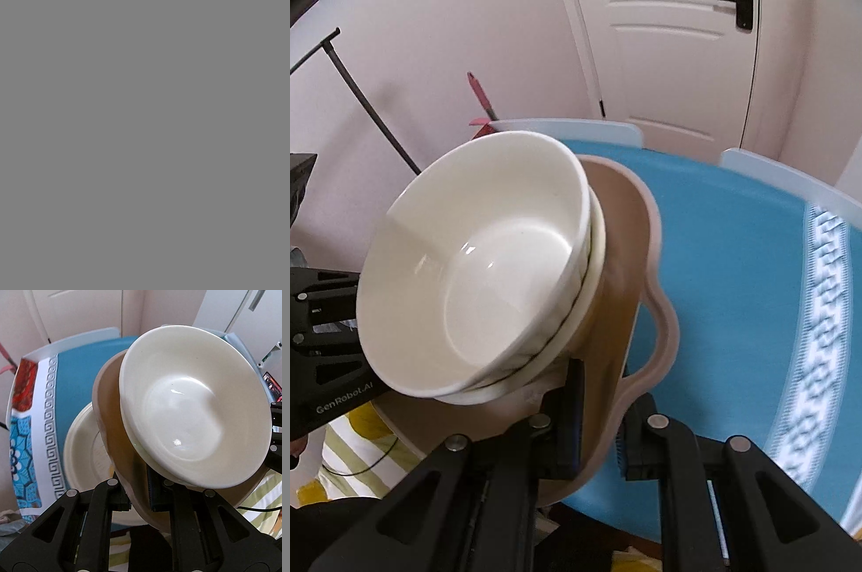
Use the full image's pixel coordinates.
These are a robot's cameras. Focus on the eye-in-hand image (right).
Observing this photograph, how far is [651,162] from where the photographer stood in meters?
0.265

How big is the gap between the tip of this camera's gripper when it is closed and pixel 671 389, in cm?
7.8

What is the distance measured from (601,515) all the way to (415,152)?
0.798 m

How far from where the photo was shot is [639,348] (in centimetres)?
19.2

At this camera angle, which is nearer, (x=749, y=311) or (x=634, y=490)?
(x=634, y=490)

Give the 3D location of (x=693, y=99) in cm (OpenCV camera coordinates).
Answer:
(46.2, -77.4, 82.8)

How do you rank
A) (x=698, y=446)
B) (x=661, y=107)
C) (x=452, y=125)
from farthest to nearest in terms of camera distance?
(x=661, y=107) → (x=452, y=125) → (x=698, y=446)

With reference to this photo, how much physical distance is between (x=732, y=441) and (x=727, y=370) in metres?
0.120

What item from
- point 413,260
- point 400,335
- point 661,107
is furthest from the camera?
point 661,107

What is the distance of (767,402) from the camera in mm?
145

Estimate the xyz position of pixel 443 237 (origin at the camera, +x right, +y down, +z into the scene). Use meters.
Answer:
(-0.084, -0.032, 0.156)

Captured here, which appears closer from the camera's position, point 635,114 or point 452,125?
point 452,125

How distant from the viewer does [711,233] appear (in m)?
0.214

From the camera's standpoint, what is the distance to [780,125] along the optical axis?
684mm

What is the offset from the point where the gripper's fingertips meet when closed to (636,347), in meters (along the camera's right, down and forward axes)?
(0.035, 0.002, 0.066)

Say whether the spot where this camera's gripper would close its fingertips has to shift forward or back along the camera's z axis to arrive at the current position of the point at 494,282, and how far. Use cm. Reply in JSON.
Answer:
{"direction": "forward", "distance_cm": 2.5}

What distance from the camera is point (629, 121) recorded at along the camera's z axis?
110.5 cm

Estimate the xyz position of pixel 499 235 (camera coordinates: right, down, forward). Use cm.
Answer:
(-4.8, -3.2, 16.2)

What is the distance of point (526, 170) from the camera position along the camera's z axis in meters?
0.134

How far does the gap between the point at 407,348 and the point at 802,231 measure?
325mm

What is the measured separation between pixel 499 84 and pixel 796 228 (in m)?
0.879

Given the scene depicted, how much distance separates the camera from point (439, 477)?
0.056 meters

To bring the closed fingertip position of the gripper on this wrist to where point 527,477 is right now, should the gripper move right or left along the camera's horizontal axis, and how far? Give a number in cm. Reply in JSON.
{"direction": "left", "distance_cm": 2.3}

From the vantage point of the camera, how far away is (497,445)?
0.238 feet

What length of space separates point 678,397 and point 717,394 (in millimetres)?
30

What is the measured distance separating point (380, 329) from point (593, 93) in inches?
51.45

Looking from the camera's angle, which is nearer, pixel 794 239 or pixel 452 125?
pixel 794 239
